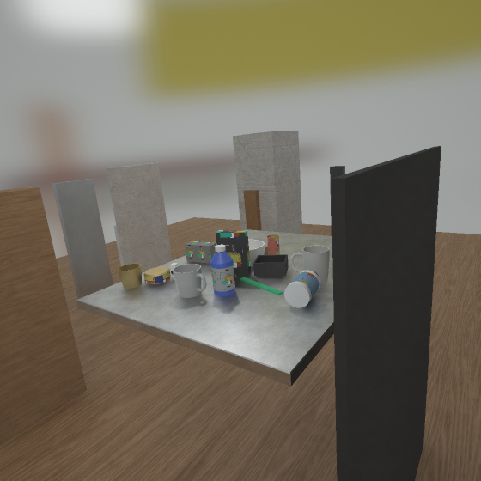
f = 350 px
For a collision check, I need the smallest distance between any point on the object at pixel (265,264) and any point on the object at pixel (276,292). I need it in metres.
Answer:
roughly 0.036 meters
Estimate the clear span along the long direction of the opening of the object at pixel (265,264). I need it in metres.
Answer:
roughly 0.094 meters
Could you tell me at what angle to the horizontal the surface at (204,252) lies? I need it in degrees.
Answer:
roughly 90 deg
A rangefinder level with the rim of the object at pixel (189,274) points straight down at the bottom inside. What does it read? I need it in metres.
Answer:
roughly 0.077 meters
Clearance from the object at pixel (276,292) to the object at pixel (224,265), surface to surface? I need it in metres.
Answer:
roughly 0.057 meters
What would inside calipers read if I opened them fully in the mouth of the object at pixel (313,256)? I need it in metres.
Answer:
roughly 0.073 meters
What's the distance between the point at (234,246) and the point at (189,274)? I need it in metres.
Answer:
roughly 0.197 meters
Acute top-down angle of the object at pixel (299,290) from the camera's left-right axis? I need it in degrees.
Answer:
roughly 62 deg
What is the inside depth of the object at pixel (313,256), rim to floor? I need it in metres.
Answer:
roughly 0.091 meters
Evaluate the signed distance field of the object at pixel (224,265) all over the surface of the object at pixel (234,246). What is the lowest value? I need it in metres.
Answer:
roughly 0.091 meters
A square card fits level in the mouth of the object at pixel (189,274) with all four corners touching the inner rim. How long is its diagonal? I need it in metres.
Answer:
roughly 0.079 meters
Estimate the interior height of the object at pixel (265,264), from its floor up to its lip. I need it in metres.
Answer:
roughly 0.039 meters
